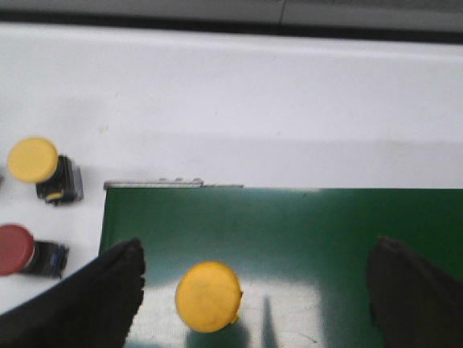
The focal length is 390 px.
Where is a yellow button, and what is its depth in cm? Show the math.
Location: (207, 296)
Endpoints: (193, 265), (223, 327)
Apparent size = √((223 − 193)² + (327 − 265)²) = 69 px
Actual size ≈ 3.4 cm
Distance from the camera = focal length × actual size ÷ apparent size = 390 × 3.4 ÷ 69 = 19.2 cm
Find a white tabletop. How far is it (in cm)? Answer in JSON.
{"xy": [321, 105], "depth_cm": 43.2}
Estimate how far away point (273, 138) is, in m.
0.41
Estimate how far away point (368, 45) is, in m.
0.46
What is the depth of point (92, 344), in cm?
9.1
